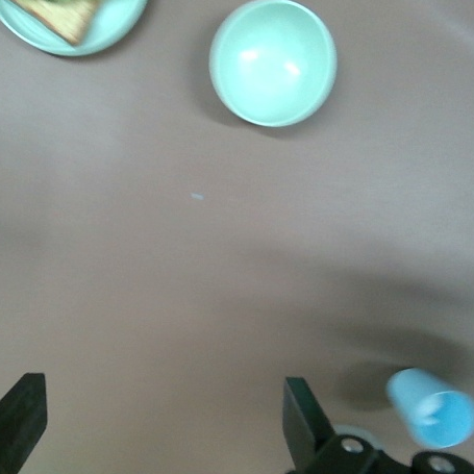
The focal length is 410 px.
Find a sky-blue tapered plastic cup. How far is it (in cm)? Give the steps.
Position in the image: (439, 414)
Opposite edges: (413, 438), (445, 382)
Apparent size = √((445 - 413)² + (438 - 382)²) = 64 px
Physical size ≈ 8.4 cm
Distance = focal length × physical size / apparent size = 410 × 8.4 / 64 = 53.8 cm
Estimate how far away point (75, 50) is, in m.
0.483
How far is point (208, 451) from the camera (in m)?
0.593
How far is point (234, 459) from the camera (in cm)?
59.5
